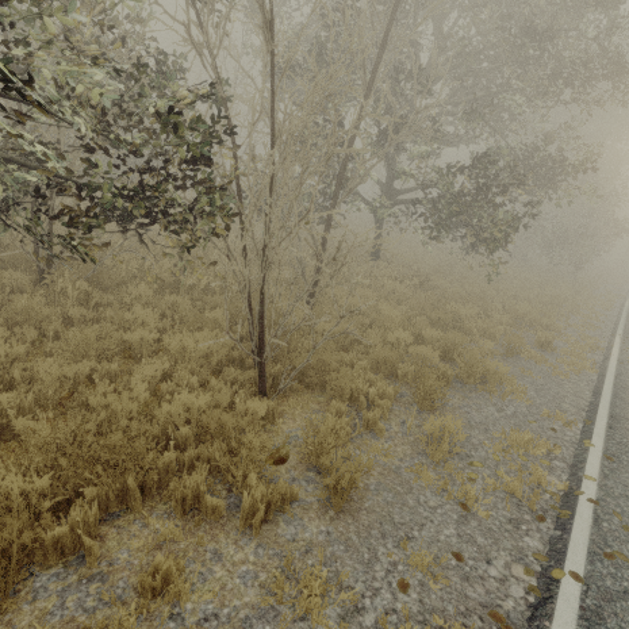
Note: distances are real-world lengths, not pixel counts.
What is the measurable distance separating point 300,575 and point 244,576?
474 mm

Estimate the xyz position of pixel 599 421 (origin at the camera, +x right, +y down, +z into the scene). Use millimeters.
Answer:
(5176, 1914, 7575)

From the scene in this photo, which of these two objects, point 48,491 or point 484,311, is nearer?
point 48,491

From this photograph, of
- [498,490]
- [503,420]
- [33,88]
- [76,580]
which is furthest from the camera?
[503,420]

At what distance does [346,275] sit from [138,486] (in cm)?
1068

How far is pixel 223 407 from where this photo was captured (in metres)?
5.94

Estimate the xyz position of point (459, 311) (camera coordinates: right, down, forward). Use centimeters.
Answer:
(421, -11, 1218)

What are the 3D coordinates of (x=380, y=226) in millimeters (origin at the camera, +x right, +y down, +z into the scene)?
(2753, -3620, 17201)

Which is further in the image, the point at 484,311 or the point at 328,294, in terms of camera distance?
the point at 484,311

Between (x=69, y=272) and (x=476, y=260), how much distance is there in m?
21.1

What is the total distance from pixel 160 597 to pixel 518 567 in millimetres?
3270

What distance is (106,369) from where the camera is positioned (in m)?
6.31

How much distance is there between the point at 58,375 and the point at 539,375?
9189 mm

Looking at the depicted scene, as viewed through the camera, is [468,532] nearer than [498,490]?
Yes

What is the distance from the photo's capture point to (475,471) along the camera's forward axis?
574 centimetres

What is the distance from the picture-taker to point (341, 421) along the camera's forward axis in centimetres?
577

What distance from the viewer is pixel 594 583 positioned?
4111 mm

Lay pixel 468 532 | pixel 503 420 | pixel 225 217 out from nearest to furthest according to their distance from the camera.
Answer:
pixel 468 532
pixel 225 217
pixel 503 420

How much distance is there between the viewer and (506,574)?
4250mm

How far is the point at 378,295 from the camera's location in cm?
1276

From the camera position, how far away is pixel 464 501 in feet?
16.9

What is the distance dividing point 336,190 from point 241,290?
488cm

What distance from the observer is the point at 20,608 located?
10.9 feet
